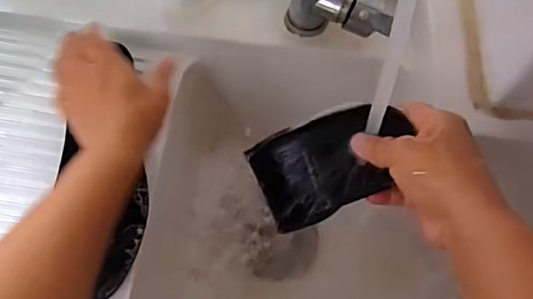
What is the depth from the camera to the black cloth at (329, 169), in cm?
42.2
